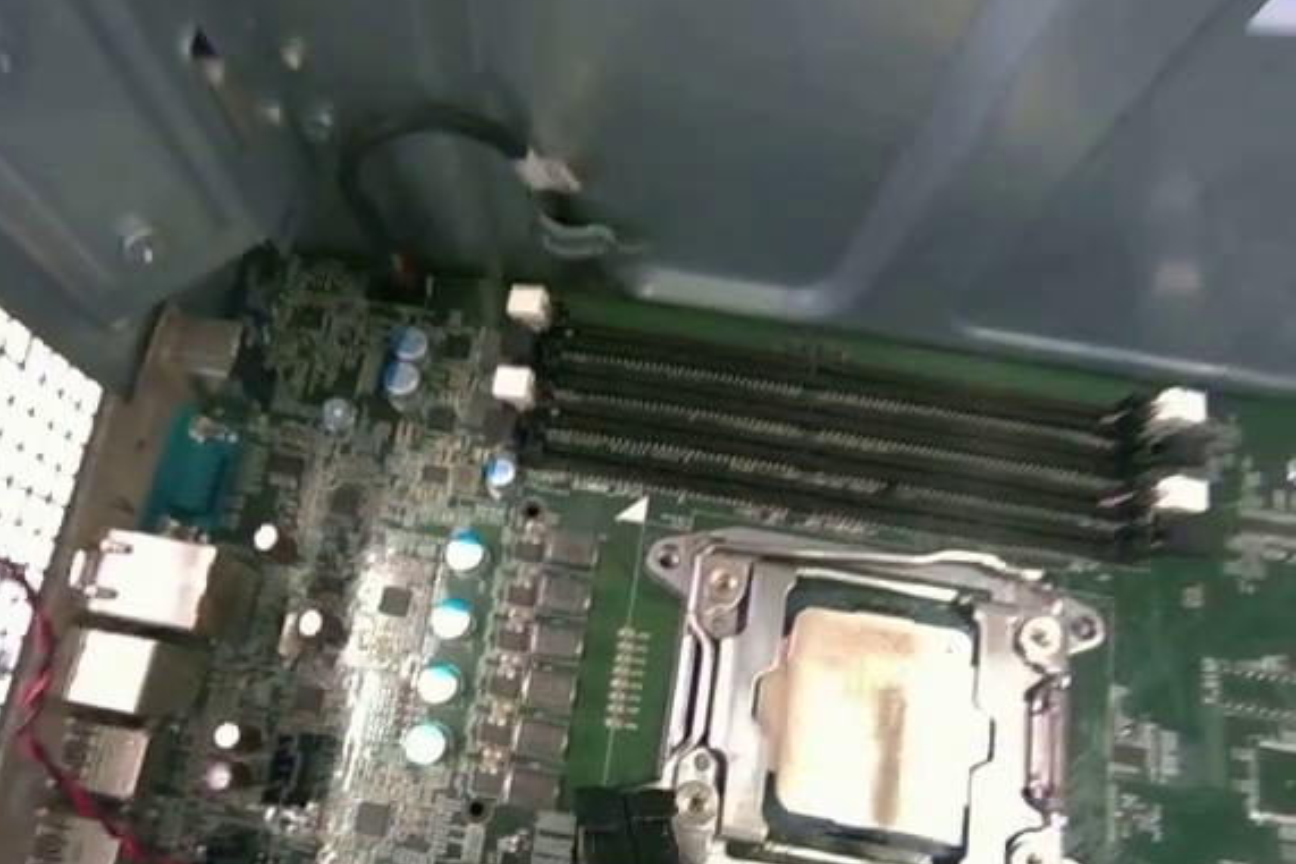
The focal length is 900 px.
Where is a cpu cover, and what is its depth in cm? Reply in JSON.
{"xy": [718, 685], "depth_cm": 19.2}
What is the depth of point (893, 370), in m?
0.216
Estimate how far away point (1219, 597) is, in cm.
20.2
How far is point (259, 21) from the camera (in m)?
0.149
